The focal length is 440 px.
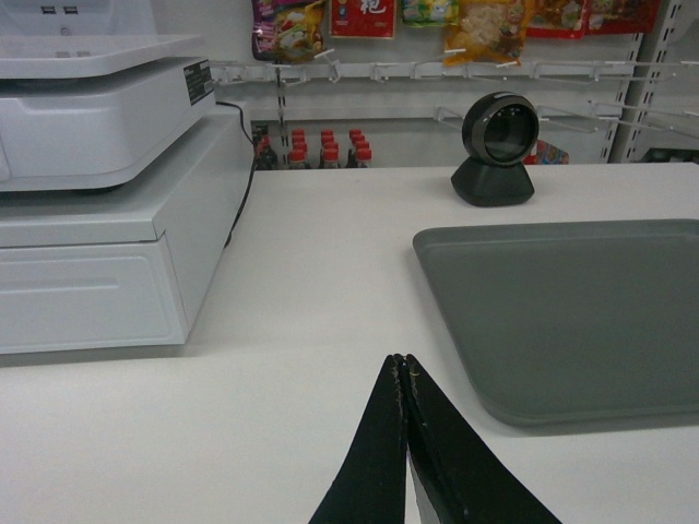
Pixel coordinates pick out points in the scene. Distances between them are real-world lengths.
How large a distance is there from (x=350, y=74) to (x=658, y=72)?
2.666 ft

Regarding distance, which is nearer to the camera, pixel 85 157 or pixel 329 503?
pixel 329 503

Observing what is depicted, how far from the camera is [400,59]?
1.078m

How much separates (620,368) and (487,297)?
4.51 inches

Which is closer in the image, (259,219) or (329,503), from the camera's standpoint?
(329,503)

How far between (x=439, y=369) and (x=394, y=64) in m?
0.957

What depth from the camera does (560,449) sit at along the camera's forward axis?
0.251m

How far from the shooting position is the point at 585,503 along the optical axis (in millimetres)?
224

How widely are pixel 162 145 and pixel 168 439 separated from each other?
20.4 centimetres

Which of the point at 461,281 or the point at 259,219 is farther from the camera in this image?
the point at 259,219

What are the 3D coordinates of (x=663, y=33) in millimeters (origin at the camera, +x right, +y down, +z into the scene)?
(776, -600, 1102)

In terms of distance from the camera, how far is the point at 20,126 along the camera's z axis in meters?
0.243

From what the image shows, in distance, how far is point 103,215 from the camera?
268mm

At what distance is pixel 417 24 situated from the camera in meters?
1.014

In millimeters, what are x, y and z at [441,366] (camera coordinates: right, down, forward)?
(61, 68, 314)

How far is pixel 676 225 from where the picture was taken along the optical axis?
1.598 feet

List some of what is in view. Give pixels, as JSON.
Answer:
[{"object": "black cable", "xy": [251, 176]}]

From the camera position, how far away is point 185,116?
0.381 meters
